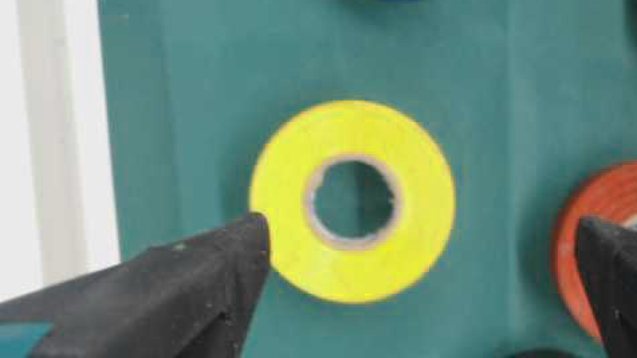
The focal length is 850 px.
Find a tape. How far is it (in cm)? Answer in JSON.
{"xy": [338, 268], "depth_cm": 31.4}
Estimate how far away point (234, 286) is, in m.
0.14
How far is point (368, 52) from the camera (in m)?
0.33
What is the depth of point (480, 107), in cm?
33.1
